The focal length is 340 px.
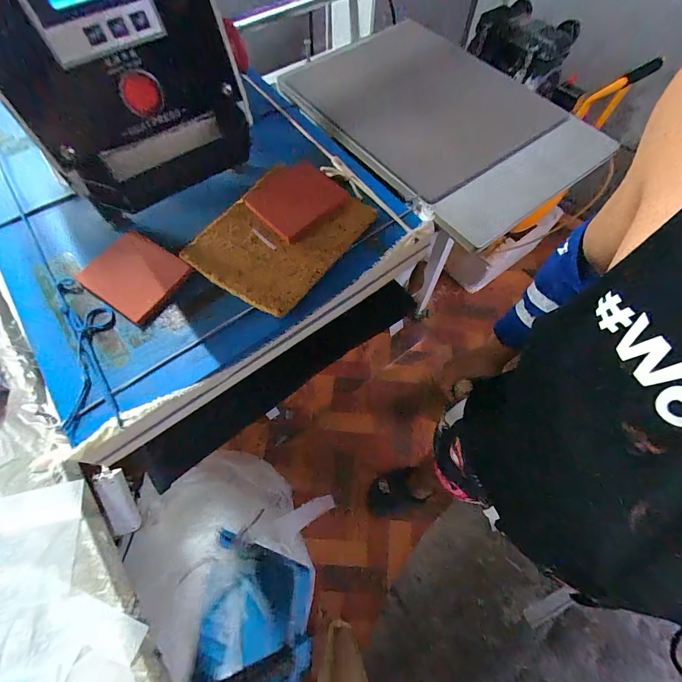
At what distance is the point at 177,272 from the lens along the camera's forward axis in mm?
339

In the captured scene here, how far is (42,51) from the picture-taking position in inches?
8.03

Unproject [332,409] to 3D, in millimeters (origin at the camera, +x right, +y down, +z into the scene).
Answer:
(-36, 274, 1341)

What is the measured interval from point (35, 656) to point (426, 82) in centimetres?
140.6

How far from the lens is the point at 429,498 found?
1177 mm

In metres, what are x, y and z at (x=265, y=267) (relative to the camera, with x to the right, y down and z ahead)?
(-0.077, -0.074, 0.341)

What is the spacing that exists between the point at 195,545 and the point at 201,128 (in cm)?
84.0

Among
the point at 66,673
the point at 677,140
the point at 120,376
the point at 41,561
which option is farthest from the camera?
the point at 41,561

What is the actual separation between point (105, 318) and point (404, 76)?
1.025 m

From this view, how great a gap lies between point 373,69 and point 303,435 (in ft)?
3.825

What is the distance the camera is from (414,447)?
3.995 ft

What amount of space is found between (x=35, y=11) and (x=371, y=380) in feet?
4.250

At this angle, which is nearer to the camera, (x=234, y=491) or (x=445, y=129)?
(x=234, y=491)

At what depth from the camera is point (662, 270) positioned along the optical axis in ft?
0.618

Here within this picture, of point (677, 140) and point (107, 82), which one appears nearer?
point (677, 140)

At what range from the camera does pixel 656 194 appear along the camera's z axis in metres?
0.205

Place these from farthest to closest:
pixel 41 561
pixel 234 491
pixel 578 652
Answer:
pixel 578 652
pixel 234 491
pixel 41 561

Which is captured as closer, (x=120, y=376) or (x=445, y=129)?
(x=120, y=376)

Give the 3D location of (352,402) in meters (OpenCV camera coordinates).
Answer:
(0.048, 0.248, 1.359)

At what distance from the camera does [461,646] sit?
1117 millimetres

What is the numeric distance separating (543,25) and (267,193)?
1230mm

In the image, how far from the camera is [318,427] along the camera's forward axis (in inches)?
51.26

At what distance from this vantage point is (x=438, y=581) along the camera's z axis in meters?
1.165
